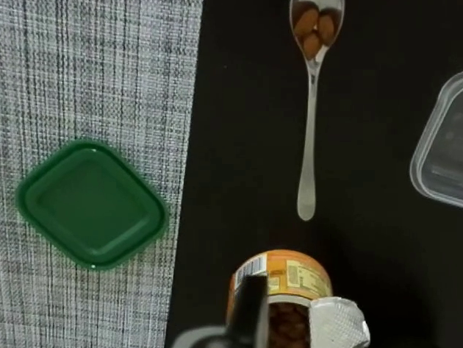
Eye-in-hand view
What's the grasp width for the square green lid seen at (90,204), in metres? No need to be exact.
0.09 metres
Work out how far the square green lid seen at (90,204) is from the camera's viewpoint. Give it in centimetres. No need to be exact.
39 centimetres
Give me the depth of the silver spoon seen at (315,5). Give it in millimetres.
329 millimetres
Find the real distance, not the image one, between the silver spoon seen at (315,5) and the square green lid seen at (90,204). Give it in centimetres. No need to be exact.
21 centimetres
